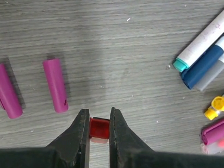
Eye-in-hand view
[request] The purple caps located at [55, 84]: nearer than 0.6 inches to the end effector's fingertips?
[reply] No
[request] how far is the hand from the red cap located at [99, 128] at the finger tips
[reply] 0.5 inches
